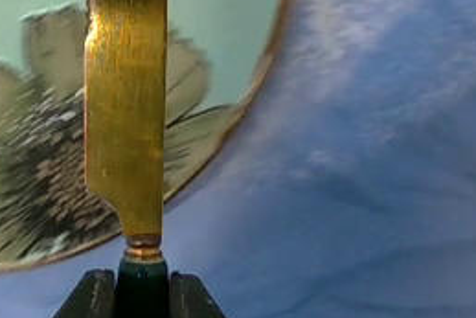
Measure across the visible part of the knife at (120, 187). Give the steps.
Actual size ≈ 1.3 cm
Edges: (89, 187), (162, 187)
Size in pixels = 162 - 89 = 73 px
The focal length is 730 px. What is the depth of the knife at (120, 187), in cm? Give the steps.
Depth = focal length × actual size / size in pixels = 730 × 1.3 / 73 = 13.0 cm
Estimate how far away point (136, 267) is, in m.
0.131
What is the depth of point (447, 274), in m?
0.219
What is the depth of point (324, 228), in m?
0.223
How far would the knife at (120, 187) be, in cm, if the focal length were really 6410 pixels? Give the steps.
Depth = focal length × actual size / size in pixels = 6410 × 1.3 / 73 = 114.2 cm
